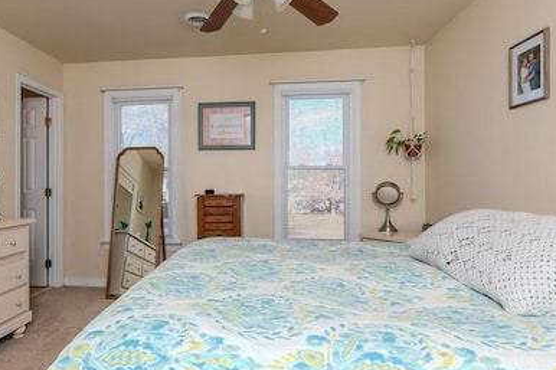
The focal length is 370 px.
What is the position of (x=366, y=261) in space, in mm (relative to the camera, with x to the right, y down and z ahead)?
(397, 355, 1839)

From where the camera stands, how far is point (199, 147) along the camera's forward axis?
3.76 meters

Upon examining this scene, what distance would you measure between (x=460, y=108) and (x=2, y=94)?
372cm

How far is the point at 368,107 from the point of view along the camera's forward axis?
3765 mm

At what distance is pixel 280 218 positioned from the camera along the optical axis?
379cm

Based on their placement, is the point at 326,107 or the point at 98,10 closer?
the point at 98,10

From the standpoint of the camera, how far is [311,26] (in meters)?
3.07

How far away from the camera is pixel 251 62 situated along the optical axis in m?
3.73

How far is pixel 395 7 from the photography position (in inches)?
113

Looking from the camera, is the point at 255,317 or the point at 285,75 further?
the point at 285,75

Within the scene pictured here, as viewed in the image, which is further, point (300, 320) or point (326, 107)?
point (326, 107)

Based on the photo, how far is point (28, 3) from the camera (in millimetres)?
2365

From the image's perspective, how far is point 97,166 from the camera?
376cm

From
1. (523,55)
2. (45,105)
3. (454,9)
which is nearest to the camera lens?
(523,55)

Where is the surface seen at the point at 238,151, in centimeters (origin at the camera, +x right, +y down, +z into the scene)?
(-43, -35, 378)

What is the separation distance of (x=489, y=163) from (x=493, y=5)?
40.4 inches

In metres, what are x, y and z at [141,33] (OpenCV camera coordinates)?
(-1.19, -1.31, 3.02)

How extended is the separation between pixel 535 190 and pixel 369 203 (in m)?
1.62

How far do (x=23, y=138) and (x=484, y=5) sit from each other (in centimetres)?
426

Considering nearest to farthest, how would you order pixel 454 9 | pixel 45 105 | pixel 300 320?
pixel 300 320 → pixel 454 9 → pixel 45 105

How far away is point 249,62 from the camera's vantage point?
12.2 ft

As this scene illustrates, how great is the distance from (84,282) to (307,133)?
9.42ft

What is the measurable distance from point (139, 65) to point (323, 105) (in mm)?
1972
